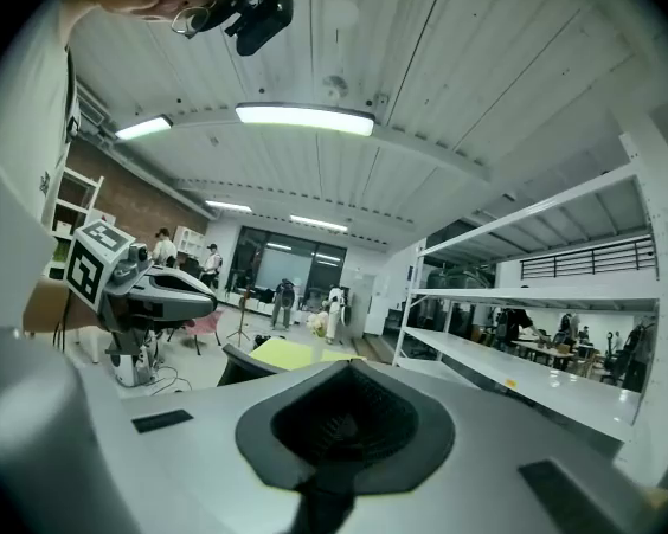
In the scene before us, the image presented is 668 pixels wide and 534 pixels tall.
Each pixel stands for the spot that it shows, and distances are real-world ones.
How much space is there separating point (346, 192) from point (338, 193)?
18.4cm

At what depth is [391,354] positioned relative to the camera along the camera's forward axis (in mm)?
3378

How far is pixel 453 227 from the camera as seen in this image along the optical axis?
571.1 centimetres

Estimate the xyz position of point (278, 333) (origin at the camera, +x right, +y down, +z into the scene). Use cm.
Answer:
(-126.4, 149.3, 386.5)

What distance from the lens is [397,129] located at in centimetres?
148.4

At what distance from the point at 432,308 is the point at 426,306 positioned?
24.0 cm

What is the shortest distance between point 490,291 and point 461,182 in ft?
5.860

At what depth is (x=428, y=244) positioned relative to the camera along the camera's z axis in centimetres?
559.0

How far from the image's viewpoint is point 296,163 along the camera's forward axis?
2483 mm

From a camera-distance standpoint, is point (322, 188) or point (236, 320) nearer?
point (322, 188)

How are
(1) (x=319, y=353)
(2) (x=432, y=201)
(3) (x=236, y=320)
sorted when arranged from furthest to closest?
(3) (x=236, y=320) → (2) (x=432, y=201) → (1) (x=319, y=353)

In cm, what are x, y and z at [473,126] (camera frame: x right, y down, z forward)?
(121.6, -129.5, 110.4)

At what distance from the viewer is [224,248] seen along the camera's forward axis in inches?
206.87

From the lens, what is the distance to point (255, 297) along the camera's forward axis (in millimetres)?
5309

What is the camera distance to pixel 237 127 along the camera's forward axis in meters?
1.826

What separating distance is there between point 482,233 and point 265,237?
18.766ft

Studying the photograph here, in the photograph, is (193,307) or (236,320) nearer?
(193,307)

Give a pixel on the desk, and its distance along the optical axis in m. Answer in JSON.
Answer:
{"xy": [283, 352], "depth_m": 1.186}
